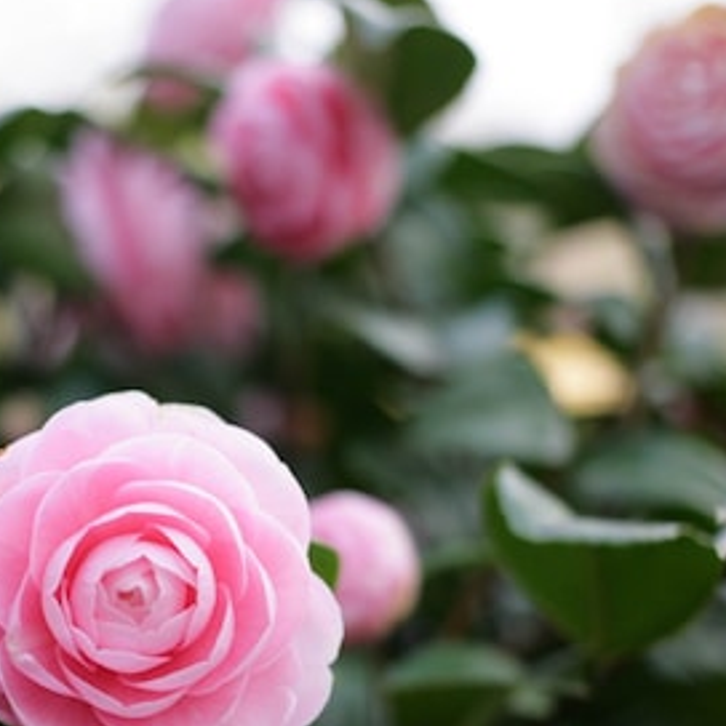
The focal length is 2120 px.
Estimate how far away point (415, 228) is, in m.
0.736
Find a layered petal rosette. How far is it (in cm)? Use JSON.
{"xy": [140, 591], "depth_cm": 39.1}
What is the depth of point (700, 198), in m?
0.619
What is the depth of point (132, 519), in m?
0.392
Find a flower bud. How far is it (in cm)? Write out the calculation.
Location: (369, 561)
Edge pixels: (345, 492), (391, 631)
Size in pixels = √((391 - 345)² + (631 - 492)²) = 146 px
True size ≈ 3.5 cm
Distance from the camera = focal length · true size / size in pixels = 2120 · 3.5 / 146 = 50.8 cm
